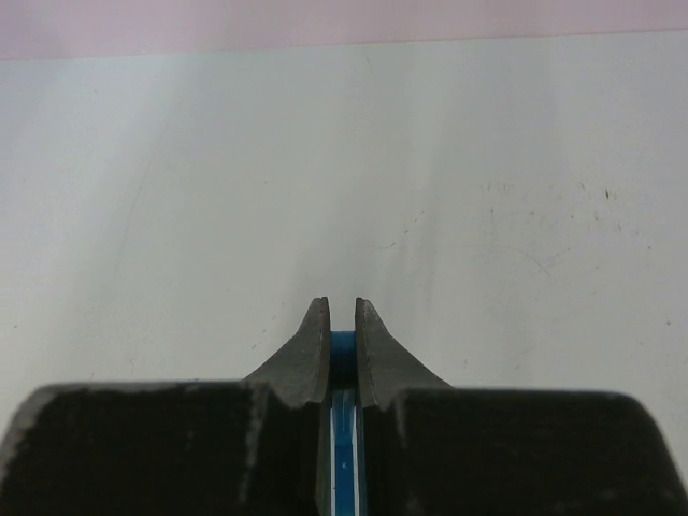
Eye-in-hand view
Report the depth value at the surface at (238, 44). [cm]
58.9

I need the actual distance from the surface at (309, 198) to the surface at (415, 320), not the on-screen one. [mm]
174

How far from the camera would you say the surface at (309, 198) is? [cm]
44.3

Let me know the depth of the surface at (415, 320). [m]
0.361

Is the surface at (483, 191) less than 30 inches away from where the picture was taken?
Yes.

